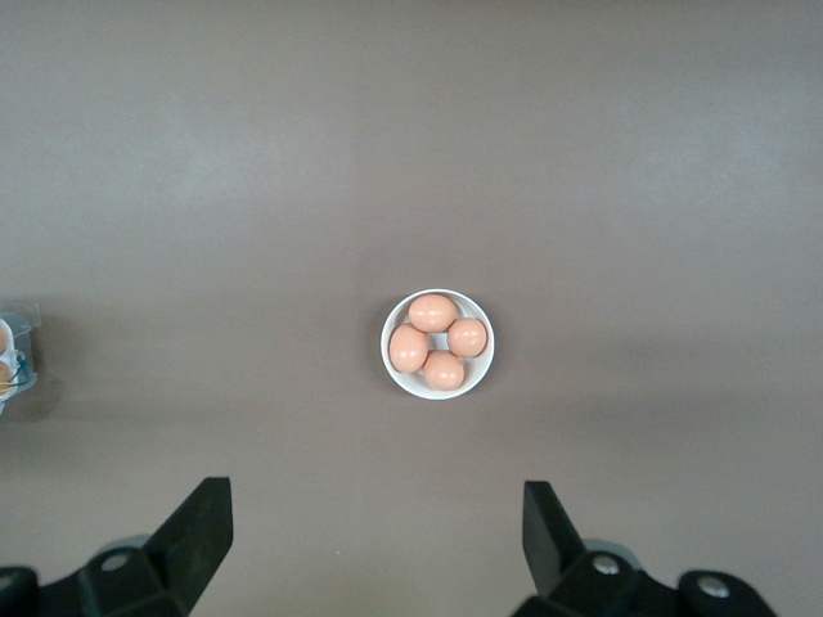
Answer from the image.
### How far away along the pointing direction is the white bowl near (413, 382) from the gripper fingertips?
For the fingertips to be even with the white bowl, the arm must advance 37.4 cm.

### How far away along the pointing direction is the brown egg near (444, 372) from the gripper fingertips?
For the fingertips to be even with the brown egg near (444, 372), the arm must advance 35.6 cm.

### Hey, is the hand aimed at the brown egg near (444, 372) to within about 3 cm? Write 1 for yes and 0 for no.
0

### how much to nudge the hand left or right for the white bowl
Taken left-right from the claw, the white bowl is located 1.3 cm right.

